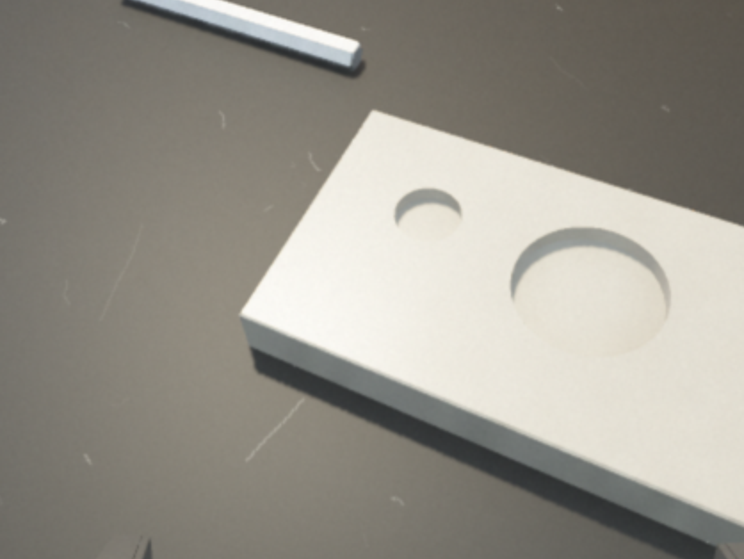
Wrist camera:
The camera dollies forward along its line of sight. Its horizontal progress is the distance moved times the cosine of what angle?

about 56 degrees

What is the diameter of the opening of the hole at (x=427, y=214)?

about 0.014 m

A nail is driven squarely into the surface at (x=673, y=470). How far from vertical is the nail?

about 0 degrees

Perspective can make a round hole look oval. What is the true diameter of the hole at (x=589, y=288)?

about 0.030 m

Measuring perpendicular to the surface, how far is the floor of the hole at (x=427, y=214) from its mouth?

about 0.003 m

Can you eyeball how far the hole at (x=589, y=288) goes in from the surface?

about 0.004 m

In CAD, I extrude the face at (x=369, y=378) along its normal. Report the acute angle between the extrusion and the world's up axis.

about 89 degrees

